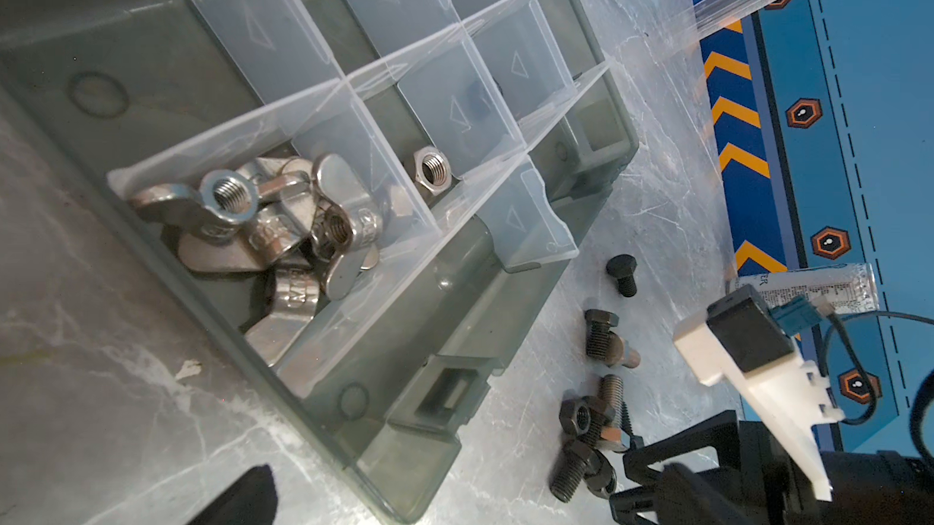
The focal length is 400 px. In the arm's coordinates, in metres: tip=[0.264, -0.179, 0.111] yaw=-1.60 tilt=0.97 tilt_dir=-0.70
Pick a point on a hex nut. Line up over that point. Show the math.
Hex nut: at (575, 411)
Going straight down, the gripper lands at: (301, 438)
Offset right in the picture ≈ 0.180 m
Offset up in the picture ≈ -0.003 m
Picture right, in the arm's axes = (cos(yaw), sin(yaw)) = (cos(-1.60), sin(-1.60)) = (-0.029, -1.000)
Picture up, in the arm's axes = (-sin(yaw), cos(yaw)) = (1.000, -0.029)
Move = offset right * picture right + offset up * picture up = 0.180 * (-0.029, -1.000) + (-0.003) * (1.000, -0.029) = (-0.008, -0.180) m
Target = tip + move = (0.264, -0.179) + (-0.008, -0.180) = (0.256, -0.359) m
Length of the move = sqrt((-0.008)^2 + (-0.180)^2) = 0.180 m
Already lined up (within 0.02 m)? 0.180 >= 0.02, so no
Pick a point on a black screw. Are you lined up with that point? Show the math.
Black screw: at (603, 320)
Going straight down, the gripper lands at: (301, 438)
Offset right in the picture ≈ 0.212 m
Offset up in the picture ≈ 0.056 m
Picture right, in the arm's axes = (cos(yaw), sin(yaw)) = (cos(-1.60), sin(-1.60)) = (-0.029, -1.000)
Picture up, in the arm's axes = (-sin(yaw), cos(yaw)) = (1.000, -0.029)
Move = offset right * picture right + offset up * picture up = 0.212 * (-0.029, -1.000) + 0.056 * (1.000, -0.029) = (0.050, -0.214) m
Target = tip + move = (0.264, -0.179) + (0.050, -0.214) = (0.314, -0.393) m
Length of the move = sqrt(0.050^2 + (-0.214)^2) = 0.220 m
Lined up (within 0.02 m)? 0.220 >= 0.02, so no
